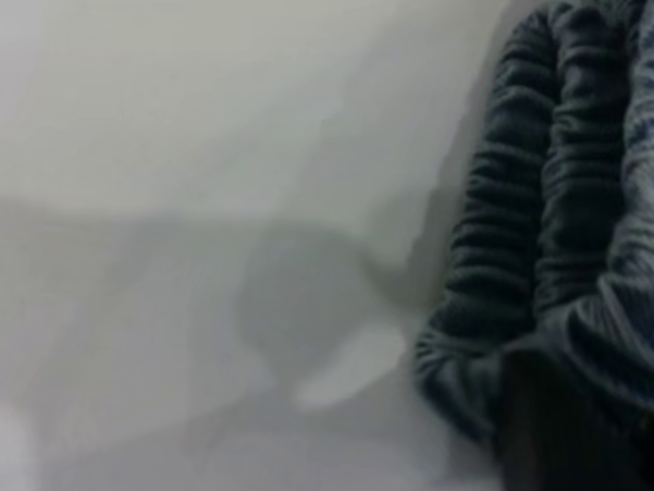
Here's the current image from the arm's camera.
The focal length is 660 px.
Point [553, 433] has a depth from the camera of 96 millimetres.
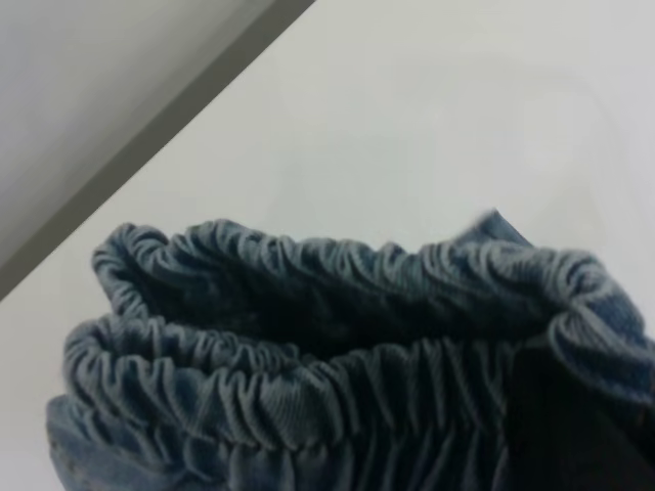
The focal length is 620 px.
Point [600, 476] has a depth from the camera of 84 millimetres.
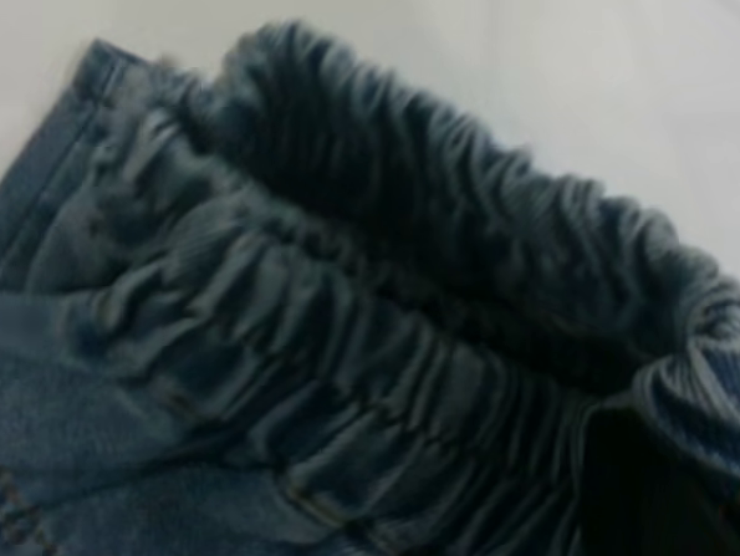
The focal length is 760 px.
Point [605, 10] has a depth from the camera of 329 millimetres.
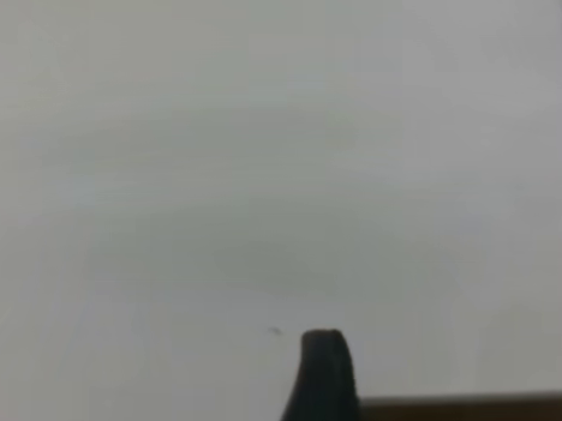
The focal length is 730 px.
Point [366, 31] has a depth from the camera of 505 millimetres.
